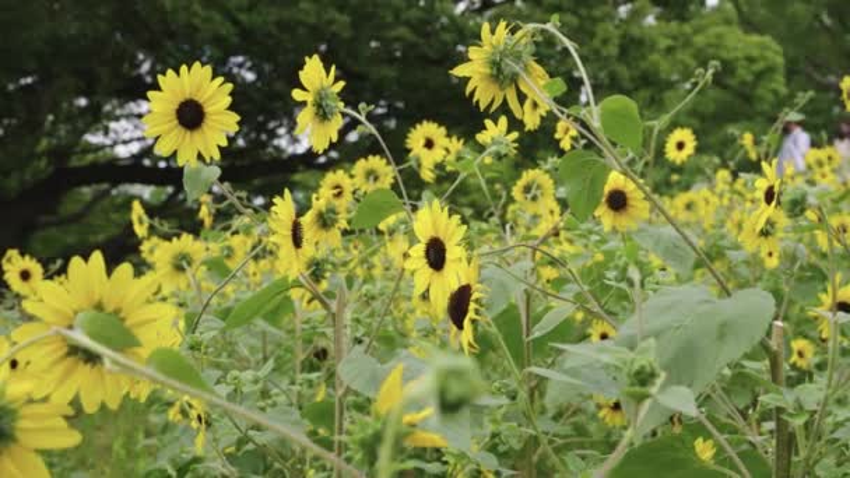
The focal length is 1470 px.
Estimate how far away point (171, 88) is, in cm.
127.6
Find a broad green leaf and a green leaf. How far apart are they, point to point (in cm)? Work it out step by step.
Broad green leaf: at (698, 334), depth ~ 101.0 cm
Green leaf: at (583, 182), depth ~ 123.5 cm
Difference in the image plane ~ 12.6 cm
Depth difference = 123.5 - 101.0 = 22.5 cm
Total distance = sqrt(difference in the image plane**2 + depth difference**2) = sqrt(12.6**2 + 22.5**2) = 25.8 cm
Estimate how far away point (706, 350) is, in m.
1.005
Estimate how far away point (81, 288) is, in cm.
95.3
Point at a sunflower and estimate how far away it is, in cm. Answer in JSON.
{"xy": [99, 301], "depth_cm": 96.3}
